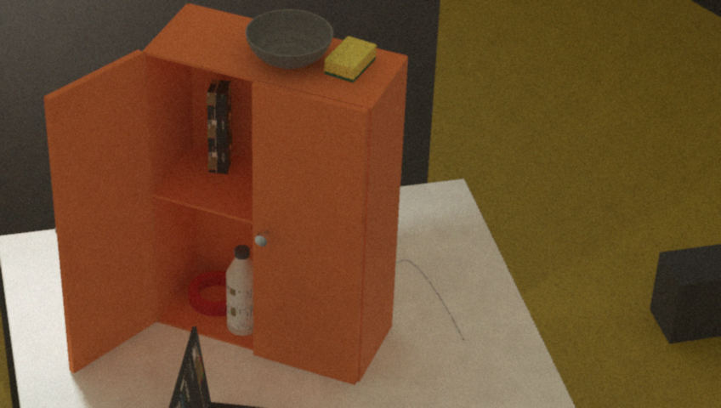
**Estimate how far from the lens the bottle at (240,292) is.**
The bottle at (240,292) sits about 3.38 m away.

**Estimate how far from the lens the box at (219,126) is.**
The box at (219,126) sits about 3.27 m away.

**Estimate how far from the lens pixel (339,368) is.**
Pixel (339,368) sits about 3.34 m away.

**Estimate how far from the lens pixel (389,290) is.**
Pixel (389,290) sits about 3.40 m away.

**Estimate how far from the lens pixel (243,342) is.**
Pixel (243,342) sits about 3.43 m away.

**Estimate how far from the lens pixel (495,357) is.**
Pixel (495,357) sits about 3.43 m away.

**distance from camera to pixel (672,113)?**
That's 5.55 m.

